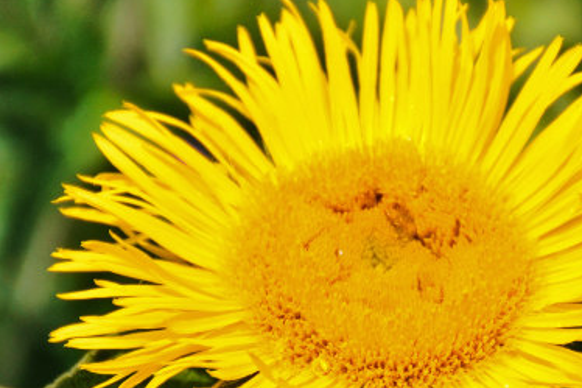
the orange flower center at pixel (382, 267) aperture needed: 3.4 centimeters
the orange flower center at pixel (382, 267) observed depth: 27.1 centimeters
